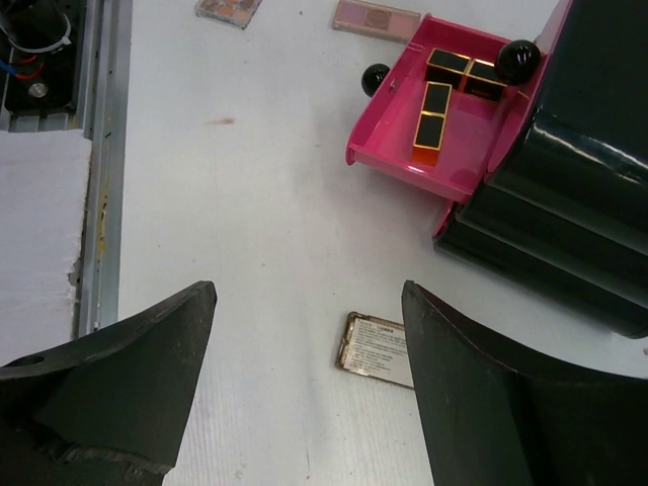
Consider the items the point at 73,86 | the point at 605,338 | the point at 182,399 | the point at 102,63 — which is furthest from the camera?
the point at 102,63

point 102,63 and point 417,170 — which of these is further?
point 102,63

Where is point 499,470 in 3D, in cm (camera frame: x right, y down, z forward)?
(3.2, 4.1, 7.3)

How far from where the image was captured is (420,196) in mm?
411

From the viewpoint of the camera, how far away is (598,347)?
0.364m

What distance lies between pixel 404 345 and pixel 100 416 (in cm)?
29.8

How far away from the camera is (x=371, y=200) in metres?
0.407

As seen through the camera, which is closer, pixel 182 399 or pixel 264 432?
pixel 182 399

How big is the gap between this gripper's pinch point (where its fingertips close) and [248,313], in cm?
22.4

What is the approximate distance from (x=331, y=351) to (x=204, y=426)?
0.123 meters

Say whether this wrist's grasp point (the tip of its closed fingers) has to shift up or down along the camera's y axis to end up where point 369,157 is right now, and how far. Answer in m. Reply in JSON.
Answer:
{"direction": "up", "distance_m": 0.090}

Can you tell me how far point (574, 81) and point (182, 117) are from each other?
0.366 m

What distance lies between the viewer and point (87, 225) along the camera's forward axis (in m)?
0.386

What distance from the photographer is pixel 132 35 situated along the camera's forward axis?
47.0 centimetres

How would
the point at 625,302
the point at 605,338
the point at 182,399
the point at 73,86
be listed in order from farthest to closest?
the point at 73,86 > the point at 605,338 > the point at 625,302 > the point at 182,399

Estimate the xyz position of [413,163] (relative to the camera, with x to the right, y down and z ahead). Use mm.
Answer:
(76, -73, 336)

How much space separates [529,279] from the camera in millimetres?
336

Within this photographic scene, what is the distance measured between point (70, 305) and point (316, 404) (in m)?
0.236

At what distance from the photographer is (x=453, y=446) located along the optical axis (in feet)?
0.308

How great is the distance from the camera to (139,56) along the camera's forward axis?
459 mm

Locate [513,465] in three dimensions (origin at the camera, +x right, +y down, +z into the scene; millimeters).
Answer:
(33, 37, 68)

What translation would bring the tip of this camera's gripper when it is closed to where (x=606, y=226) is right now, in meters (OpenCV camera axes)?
(0.180, -0.031, 0.091)

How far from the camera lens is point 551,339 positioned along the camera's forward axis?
0.365m

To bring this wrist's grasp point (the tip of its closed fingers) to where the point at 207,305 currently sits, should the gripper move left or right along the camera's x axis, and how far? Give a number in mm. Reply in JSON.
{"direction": "left", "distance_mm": 36}

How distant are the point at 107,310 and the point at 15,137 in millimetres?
223

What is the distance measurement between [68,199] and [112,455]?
1.265 ft
